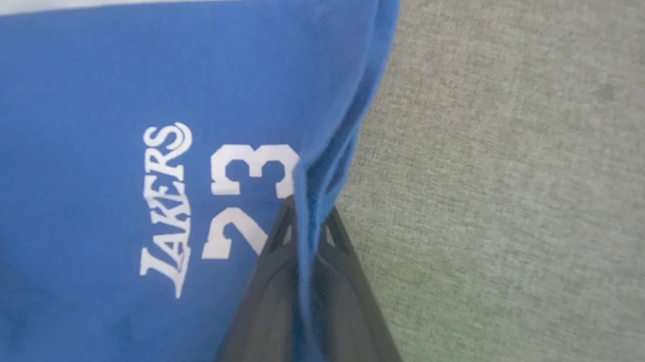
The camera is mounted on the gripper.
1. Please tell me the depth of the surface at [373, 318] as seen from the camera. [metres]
0.064 metres.
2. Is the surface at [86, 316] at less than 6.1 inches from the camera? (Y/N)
Y.
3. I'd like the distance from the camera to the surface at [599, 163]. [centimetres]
10.5 centimetres.
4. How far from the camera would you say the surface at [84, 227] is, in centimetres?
9.1 centimetres.
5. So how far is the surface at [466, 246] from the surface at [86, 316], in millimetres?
117 millimetres.
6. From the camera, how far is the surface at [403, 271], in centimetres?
10.4 centimetres.
